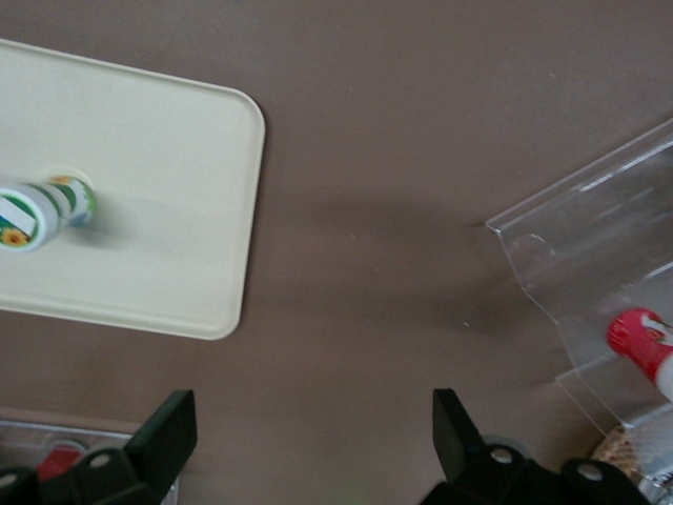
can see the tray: Yes.
